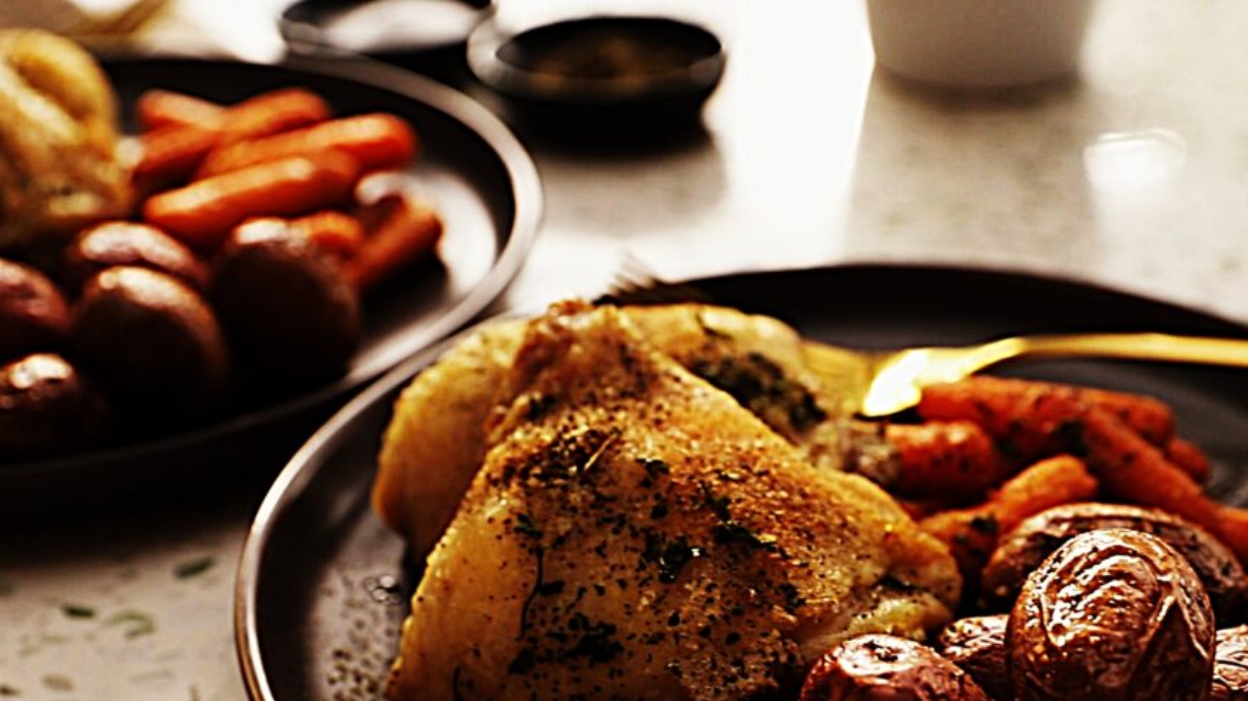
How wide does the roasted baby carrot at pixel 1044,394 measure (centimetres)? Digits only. 1.5
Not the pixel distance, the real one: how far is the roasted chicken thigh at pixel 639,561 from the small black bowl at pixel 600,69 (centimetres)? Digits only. 37.0
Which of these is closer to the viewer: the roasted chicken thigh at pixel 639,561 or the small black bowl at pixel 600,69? roasted chicken thigh
